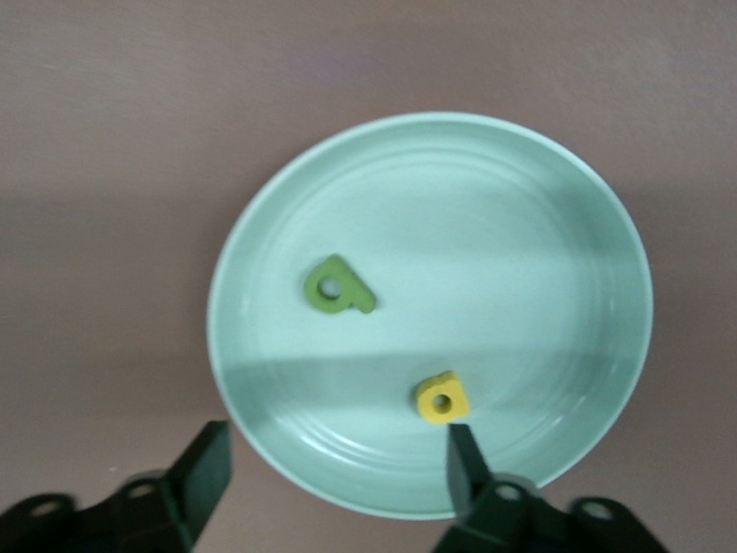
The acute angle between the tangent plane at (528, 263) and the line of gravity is 87°.
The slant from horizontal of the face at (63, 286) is 0°.
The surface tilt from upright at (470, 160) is 59°.
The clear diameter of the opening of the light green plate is 18.9 centimeters.
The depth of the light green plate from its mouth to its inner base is 2.2 centimeters.
